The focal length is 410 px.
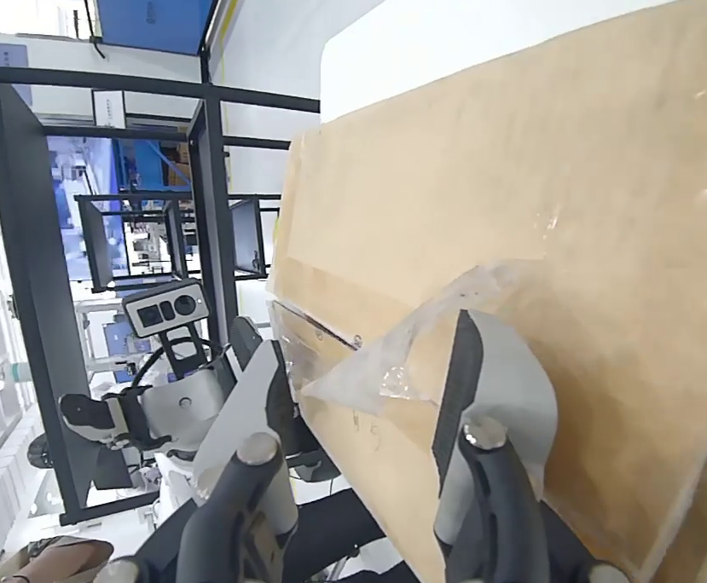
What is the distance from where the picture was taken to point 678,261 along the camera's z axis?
0.08m

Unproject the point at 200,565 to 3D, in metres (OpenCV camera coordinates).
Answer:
(-0.024, 0.043, 0.060)

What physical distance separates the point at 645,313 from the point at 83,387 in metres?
1.08

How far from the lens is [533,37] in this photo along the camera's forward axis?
11.91 inches

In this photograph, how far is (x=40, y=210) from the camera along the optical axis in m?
0.81

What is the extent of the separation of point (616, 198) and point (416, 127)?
9.7 centimetres

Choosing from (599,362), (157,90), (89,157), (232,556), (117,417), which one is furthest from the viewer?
(89,157)

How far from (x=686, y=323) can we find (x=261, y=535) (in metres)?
0.10

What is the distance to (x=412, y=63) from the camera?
44.8 centimetres

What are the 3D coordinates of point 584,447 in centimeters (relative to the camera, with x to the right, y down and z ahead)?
(6.0, 4.2, 10.0)

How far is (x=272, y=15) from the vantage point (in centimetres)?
226.0

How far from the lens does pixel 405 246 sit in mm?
176

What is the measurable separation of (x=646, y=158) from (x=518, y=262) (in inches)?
1.71

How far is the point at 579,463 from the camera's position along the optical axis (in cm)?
10.1

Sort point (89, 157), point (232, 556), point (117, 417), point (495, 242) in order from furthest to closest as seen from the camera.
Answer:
point (89, 157)
point (117, 417)
point (495, 242)
point (232, 556)

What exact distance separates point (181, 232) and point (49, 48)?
2.99 metres

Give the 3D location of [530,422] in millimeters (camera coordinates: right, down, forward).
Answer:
(37, 29, 83)

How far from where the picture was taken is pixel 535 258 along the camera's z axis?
11.8cm

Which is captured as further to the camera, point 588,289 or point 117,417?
point 117,417

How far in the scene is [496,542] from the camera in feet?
0.20

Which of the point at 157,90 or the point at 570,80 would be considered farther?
the point at 157,90

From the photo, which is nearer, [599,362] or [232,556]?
[232,556]
